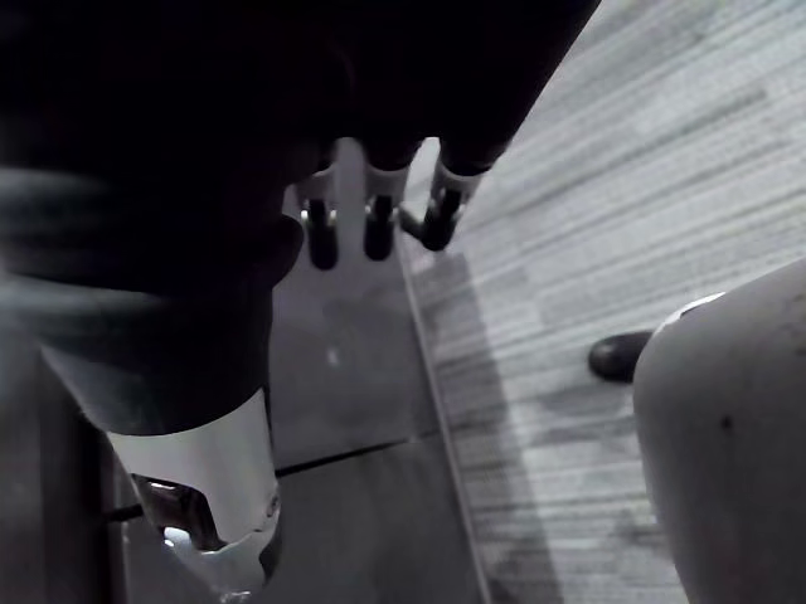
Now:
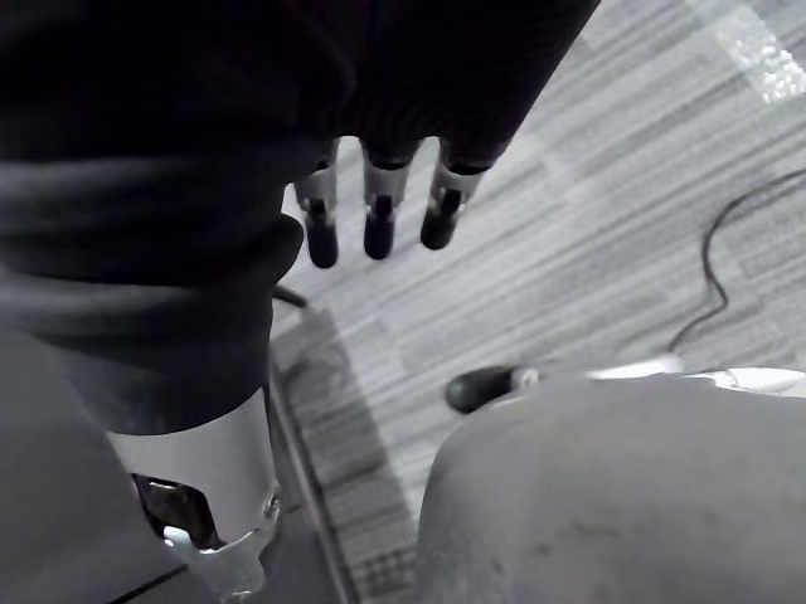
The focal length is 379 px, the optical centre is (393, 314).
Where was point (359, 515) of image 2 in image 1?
[472, 462]
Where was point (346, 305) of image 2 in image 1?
[484, 250]
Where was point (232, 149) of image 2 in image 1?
on the gripper
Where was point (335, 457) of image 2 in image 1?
[451, 404]
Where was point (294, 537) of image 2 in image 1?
[429, 462]
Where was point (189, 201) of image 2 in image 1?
on the gripper
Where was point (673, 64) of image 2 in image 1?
out of view
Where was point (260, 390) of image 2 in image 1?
on the gripper
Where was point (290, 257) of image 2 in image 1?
on the gripper
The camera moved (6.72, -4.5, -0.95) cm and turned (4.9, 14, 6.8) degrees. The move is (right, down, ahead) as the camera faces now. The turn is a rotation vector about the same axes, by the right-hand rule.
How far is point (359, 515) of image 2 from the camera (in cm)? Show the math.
In image 1: (472, 462)
Lens distortion: small
With the camera's turn undone = (472, 462) rotated by (-4.9, -14, -6.8) degrees = (399, 491)
Parallax in x = 399 - 359 = 40 px
Pixels from centre = 399 - 393 = 6 px
Depth = (focal length * move right - pixels from centre * move ahead) / parallax = (379 * 6.72 - 6 * (-0.95)) / 40 = (2546.88 - (-5.7)) / 40 = 2552.58 / 40 = 63.8 cm
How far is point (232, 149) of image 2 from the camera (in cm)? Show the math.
In image 1: it moves with the camera, so can't triangulate
Estimated depth ~ 4.5 cm
